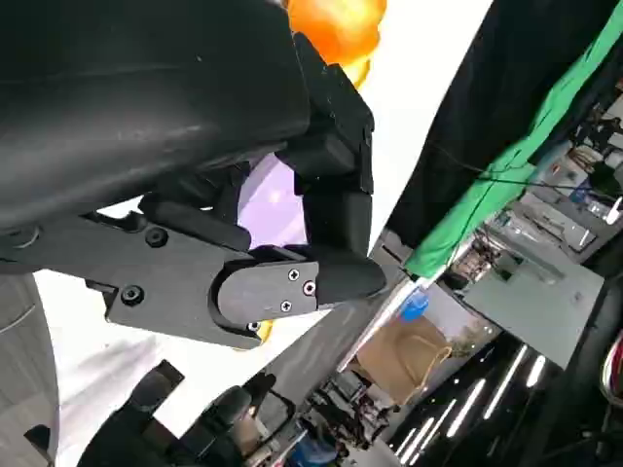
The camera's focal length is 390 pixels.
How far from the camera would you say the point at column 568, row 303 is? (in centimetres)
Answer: About 124.9 centimetres
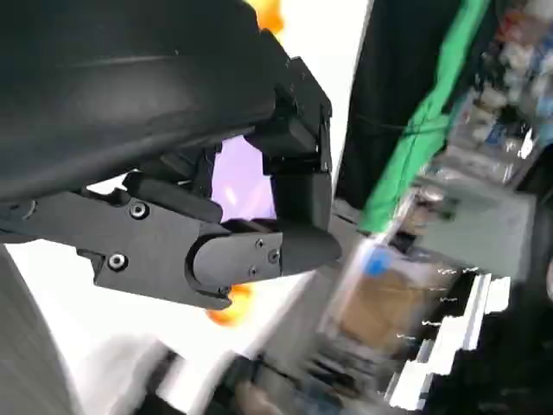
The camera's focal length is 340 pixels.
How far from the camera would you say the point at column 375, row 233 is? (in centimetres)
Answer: About 97.6 centimetres
